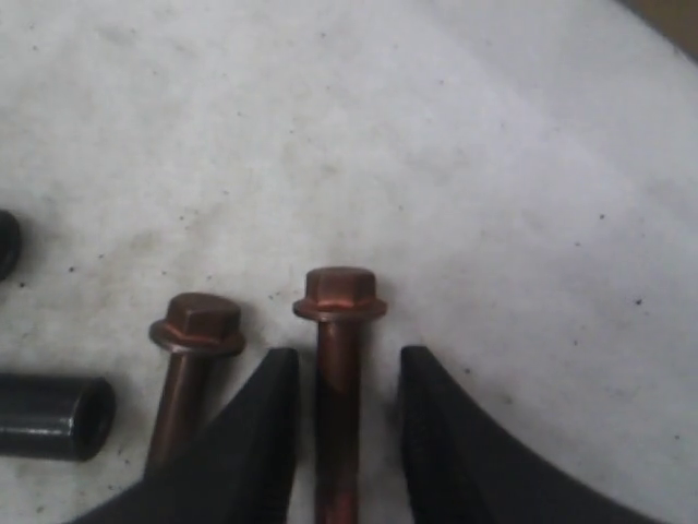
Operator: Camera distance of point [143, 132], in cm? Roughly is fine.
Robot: 13 centimetres
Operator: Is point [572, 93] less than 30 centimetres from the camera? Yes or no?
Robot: yes
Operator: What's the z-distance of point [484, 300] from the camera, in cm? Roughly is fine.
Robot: 12 centimetres
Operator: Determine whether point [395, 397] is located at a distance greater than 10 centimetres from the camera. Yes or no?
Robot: yes
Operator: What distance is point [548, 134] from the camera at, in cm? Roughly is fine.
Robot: 12 centimetres
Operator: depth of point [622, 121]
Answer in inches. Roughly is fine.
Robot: 5 inches
